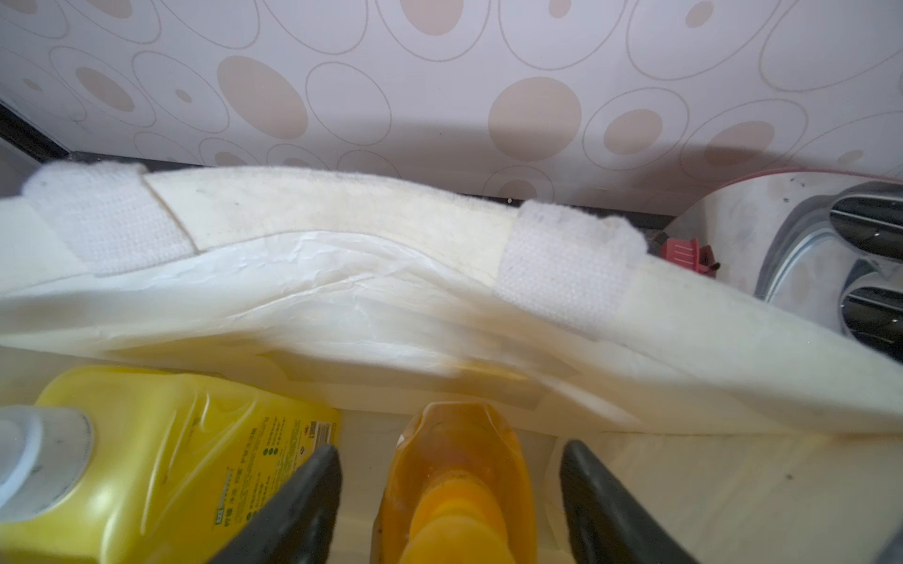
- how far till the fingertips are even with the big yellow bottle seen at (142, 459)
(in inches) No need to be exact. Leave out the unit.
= 1
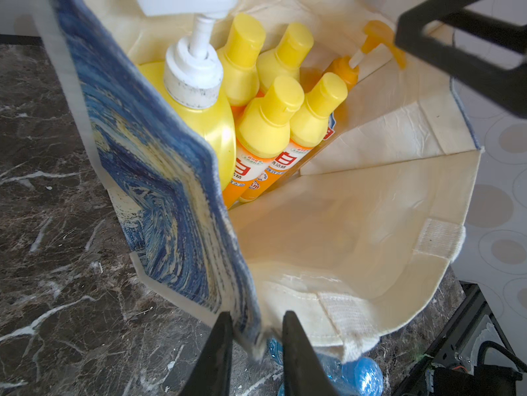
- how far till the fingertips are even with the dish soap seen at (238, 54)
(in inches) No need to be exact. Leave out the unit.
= 6
